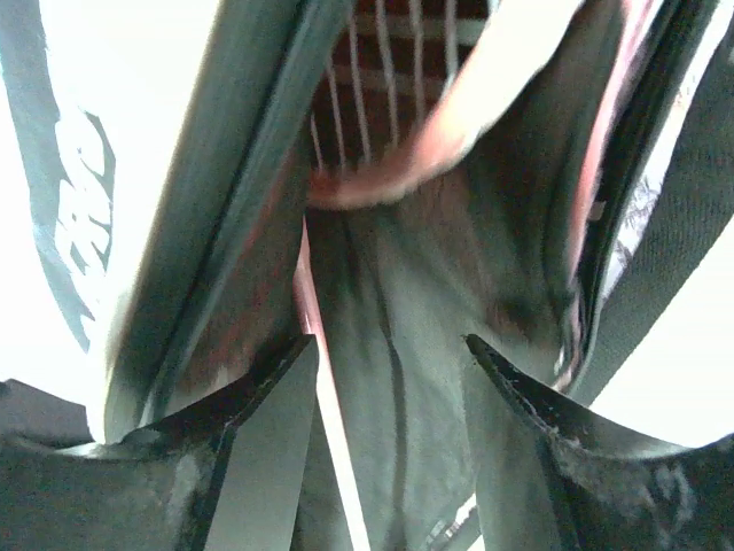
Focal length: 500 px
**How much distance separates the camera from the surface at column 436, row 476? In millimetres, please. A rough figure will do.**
225 mm

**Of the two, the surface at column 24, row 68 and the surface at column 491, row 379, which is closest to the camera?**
the surface at column 491, row 379

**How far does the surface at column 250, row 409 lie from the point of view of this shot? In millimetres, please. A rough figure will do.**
88 mm

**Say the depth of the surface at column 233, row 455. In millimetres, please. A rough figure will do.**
73 mm

